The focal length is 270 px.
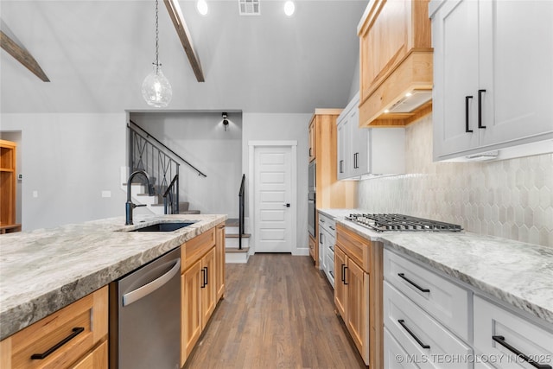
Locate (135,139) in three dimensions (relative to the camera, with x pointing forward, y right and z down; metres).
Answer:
(6.14, -3.19, -1.01)

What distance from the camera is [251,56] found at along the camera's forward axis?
14.8 ft

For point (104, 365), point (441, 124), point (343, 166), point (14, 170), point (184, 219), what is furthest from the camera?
point (14, 170)

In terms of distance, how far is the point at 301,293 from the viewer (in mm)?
3170

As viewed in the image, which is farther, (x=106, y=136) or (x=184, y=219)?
(x=106, y=136)

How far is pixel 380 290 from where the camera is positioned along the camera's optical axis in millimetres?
1621

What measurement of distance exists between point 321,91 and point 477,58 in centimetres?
390

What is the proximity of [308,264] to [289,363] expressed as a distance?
2593mm

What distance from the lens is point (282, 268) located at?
4.21 metres

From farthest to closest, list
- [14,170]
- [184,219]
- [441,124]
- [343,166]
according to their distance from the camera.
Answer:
[14,170] → [343,166] → [184,219] → [441,124]

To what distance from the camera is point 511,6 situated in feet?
3.37

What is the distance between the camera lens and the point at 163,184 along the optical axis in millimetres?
6230

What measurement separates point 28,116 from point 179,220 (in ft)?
16.9

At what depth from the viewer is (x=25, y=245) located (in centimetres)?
123

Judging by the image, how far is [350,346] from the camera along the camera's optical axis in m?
2.09

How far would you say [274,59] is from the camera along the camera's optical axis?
179 inches

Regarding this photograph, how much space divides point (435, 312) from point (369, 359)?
2.93 feet

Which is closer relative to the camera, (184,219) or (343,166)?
(184,219)

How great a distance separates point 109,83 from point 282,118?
3167mm

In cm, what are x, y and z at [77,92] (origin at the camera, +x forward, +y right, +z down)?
(497, -364, -167)

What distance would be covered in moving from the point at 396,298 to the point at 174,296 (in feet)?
3.96

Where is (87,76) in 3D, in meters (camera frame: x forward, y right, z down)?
(4.78, -3.32, -1.90)

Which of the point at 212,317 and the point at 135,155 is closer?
the point at 212,317
